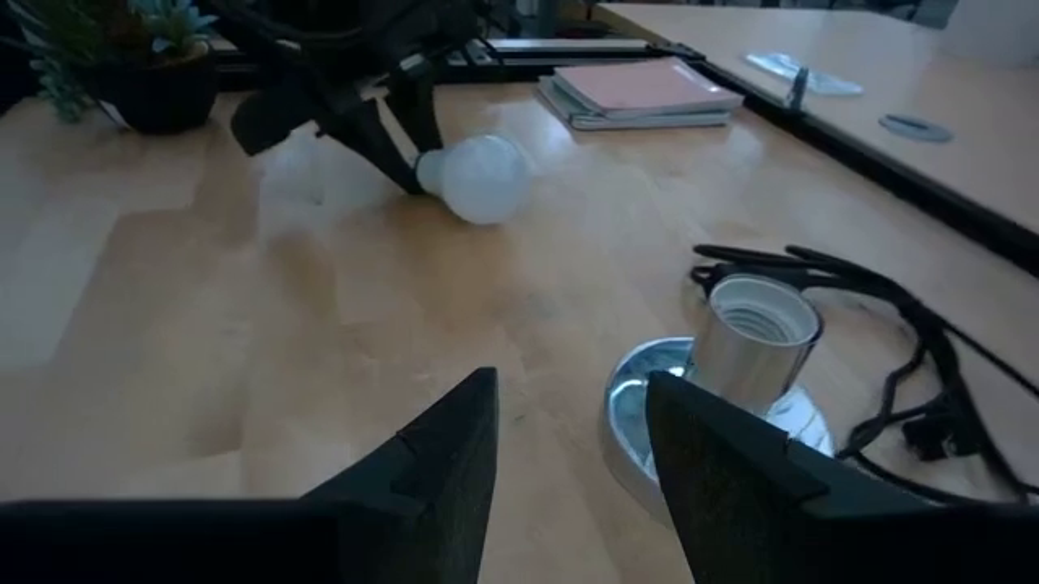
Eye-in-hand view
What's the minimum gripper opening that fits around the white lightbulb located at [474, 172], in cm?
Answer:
6.0 centimetres
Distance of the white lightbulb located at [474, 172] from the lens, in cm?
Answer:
33.4 centimetres
